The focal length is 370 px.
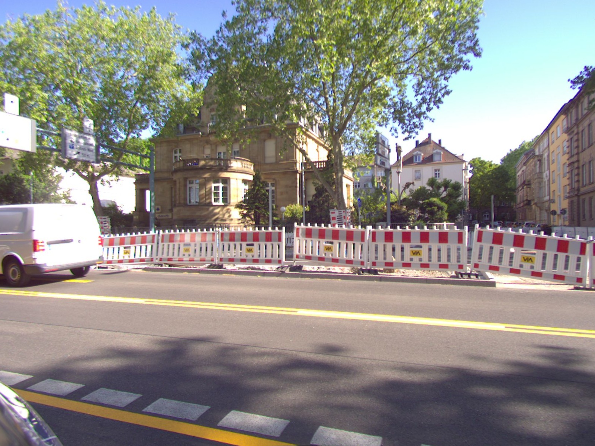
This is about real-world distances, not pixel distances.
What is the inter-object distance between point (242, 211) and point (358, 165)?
12.1 metres

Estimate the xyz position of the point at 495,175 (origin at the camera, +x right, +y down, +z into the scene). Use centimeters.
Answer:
(3461, -810, 6321)

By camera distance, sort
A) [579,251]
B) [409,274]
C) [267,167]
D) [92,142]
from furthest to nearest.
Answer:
[267,167], [92,142], [409,274], [579,251]

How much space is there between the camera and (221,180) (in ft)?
111

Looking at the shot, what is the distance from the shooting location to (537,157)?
58.9 m

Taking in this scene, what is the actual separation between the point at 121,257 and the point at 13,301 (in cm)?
265

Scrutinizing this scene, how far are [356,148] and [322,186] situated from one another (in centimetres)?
373

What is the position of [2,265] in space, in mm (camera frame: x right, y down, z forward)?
(-7031, 984, 9174)

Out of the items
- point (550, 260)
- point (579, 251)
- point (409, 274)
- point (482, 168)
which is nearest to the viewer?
point (579, 251)

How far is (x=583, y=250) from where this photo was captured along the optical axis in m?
7.18

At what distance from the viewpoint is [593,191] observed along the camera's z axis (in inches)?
1367

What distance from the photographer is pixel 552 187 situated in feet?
171

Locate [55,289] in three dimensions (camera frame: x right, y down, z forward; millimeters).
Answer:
(-5513, 1477, 8718)

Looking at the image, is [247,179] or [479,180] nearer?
[247,179]

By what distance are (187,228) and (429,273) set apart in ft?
81.3

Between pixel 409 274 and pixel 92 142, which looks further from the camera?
pixel 92 142

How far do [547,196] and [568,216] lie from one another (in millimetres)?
13228

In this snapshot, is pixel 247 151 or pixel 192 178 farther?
pixel 247 151

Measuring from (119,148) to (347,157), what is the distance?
18422mm

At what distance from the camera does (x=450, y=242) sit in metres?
8.02

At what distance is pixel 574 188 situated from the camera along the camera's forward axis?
40.3 m

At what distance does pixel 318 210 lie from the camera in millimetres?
29280

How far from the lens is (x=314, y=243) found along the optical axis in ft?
83.1
